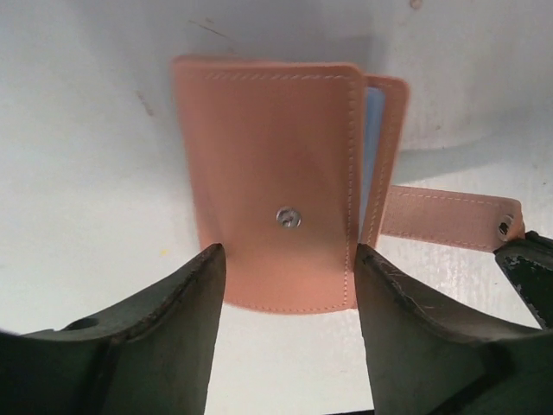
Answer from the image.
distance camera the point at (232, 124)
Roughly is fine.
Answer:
13 centimeters
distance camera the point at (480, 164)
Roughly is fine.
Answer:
15 centimeters
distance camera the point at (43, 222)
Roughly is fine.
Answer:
18 centimeters
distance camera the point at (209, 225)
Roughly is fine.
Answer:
15 centimeters
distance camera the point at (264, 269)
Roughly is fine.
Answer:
16 centimeters
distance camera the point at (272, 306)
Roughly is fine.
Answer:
17 centimeters
